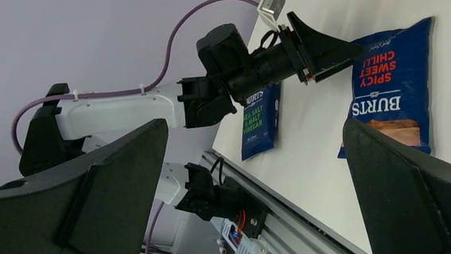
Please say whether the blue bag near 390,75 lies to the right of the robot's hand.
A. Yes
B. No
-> A. Yes
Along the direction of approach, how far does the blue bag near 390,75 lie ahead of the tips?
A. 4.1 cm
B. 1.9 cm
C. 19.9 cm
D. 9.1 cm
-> C. 19.9 cm
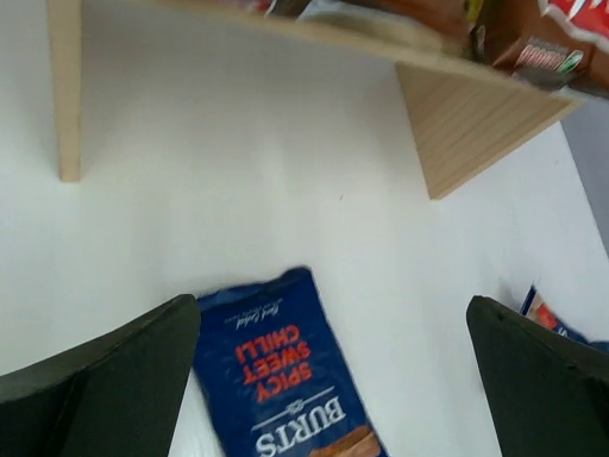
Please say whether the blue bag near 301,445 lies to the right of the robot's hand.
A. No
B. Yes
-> A. No
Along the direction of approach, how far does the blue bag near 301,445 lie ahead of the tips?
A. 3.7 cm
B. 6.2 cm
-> A. 3.7 cm
